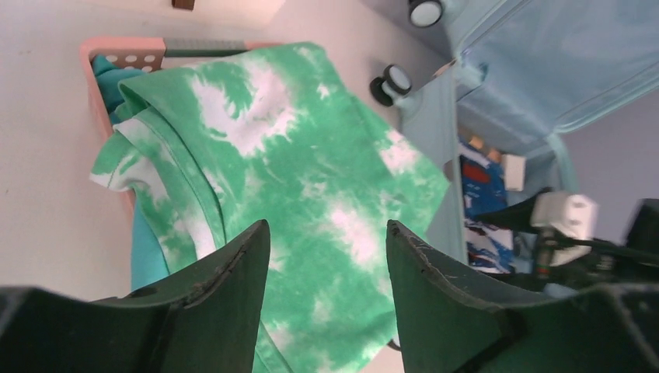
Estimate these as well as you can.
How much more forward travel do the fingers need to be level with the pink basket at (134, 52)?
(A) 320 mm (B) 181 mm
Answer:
(B) 181 mm
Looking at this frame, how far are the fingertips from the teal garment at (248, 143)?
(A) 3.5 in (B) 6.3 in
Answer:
(B) 6.3 in
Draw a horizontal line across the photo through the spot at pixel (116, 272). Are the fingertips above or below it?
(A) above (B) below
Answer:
(A) above
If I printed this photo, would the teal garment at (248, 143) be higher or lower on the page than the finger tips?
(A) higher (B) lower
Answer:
(A) higher
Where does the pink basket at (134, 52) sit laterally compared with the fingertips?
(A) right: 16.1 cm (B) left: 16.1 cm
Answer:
(B) left: 16.1 cm
